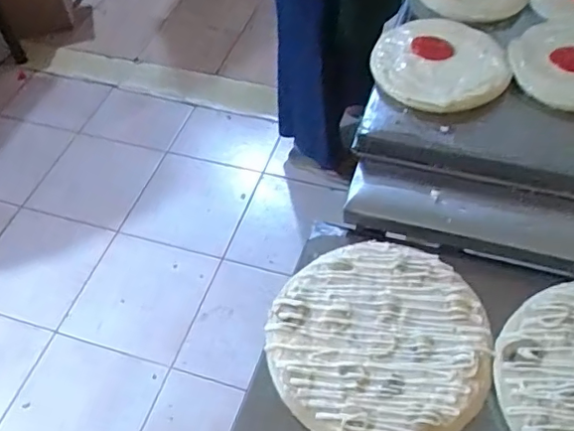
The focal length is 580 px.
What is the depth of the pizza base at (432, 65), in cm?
68.2
